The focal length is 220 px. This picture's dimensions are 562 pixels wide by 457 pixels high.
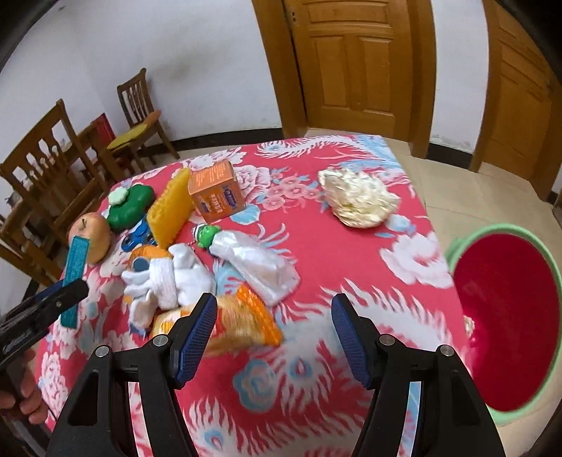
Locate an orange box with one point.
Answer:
(216, 193)

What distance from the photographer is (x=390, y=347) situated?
0.223ft

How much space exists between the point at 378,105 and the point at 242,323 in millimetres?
1582

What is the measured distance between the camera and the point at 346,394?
108 millimetres

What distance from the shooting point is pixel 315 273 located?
6.69 inches

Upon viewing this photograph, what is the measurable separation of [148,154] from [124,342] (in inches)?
87.70

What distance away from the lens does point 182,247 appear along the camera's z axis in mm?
178

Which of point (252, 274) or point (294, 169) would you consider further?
point (294, 169)

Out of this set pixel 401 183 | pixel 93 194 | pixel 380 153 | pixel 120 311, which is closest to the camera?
pixel 120 311

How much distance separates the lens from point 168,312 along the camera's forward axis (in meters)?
0.15

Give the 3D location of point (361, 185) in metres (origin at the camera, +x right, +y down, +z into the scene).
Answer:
(0.072, -0.046, 0.168)

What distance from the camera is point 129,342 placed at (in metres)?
0.16

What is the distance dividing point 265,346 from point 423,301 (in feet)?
0.40

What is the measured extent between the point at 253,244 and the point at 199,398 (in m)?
0.13

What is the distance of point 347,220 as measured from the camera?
0.607 ft

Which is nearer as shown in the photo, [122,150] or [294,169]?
[294,169]

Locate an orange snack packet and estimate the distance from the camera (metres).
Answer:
(246,316), 0.143 metres

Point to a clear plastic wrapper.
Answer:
[260, 260]

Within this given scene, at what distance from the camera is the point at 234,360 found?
138 mm

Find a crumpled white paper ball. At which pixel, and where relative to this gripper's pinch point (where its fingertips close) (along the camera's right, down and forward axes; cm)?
(358, 197), offset (6.7, -7.2, 4.0)

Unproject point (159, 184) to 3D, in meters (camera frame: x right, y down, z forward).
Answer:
(-0.203, -0.098, 0.331)
